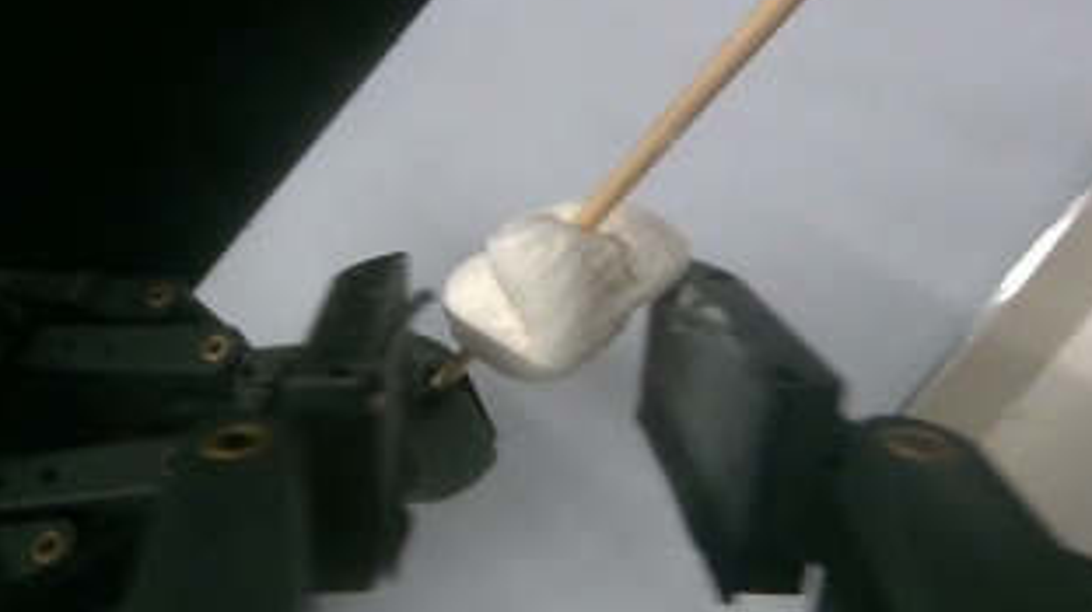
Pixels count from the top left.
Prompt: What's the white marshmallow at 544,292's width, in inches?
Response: 0.7 inches

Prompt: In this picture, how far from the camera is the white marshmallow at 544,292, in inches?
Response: 3.4 inches

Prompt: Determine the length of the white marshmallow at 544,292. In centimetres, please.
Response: 2.6 centimetres

